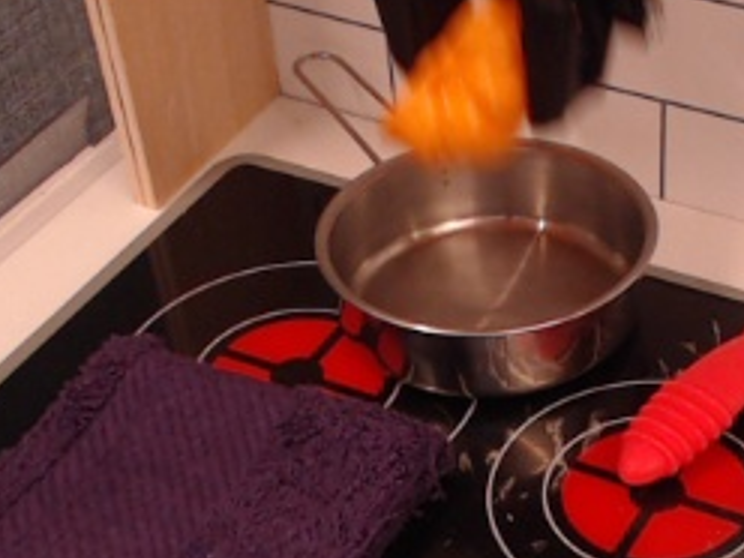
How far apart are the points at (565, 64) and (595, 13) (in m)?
0.016
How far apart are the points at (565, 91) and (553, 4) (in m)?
0.030
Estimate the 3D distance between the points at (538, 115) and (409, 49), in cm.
4.4
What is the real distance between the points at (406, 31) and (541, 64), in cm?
4.7
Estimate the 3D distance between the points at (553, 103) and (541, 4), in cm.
3.2
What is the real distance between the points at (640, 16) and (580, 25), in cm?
1.8
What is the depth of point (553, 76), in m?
0.491
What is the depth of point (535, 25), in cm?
48.1
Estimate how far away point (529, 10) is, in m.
0.478
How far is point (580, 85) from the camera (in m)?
0.516
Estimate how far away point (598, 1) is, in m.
0.476
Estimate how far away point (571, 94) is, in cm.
51.4
